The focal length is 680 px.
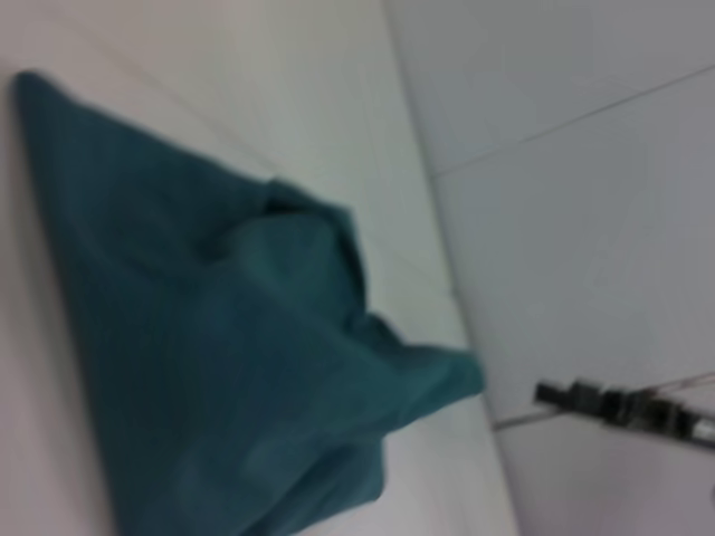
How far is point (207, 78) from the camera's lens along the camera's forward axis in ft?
1.67

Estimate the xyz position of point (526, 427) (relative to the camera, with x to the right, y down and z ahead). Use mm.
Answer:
(223, 196, 863)

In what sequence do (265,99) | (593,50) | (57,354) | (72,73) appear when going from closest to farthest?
1. (57,354)
2. (72,73)
3. (265,99)
4. (593,50)

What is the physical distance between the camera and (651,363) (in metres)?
0.80

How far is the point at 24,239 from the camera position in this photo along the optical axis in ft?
1.00

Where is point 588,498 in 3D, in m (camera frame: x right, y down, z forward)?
(0.281, 0.268, 0.811)

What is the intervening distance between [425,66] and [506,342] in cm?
45.8

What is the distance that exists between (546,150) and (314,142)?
1.319 feet

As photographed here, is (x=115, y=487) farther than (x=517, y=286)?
No

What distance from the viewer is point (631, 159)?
860mm

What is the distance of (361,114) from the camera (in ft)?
2.72

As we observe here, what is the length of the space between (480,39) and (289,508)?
0.82 m

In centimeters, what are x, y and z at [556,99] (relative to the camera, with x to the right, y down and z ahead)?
(28.1, -23.4, 93.2)

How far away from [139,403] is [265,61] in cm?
39.1

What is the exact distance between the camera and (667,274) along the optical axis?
2.656 feet

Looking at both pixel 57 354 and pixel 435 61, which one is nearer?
pixel 57 354

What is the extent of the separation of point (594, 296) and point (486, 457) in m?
0.24

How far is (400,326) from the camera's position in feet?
2.32

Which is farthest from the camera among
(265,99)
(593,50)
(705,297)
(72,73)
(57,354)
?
(593,50)

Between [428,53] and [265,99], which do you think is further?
[428,53]

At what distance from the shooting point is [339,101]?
0.77 m

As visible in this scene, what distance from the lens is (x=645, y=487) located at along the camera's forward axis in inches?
30.83

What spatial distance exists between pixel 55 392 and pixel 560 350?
69.0cm
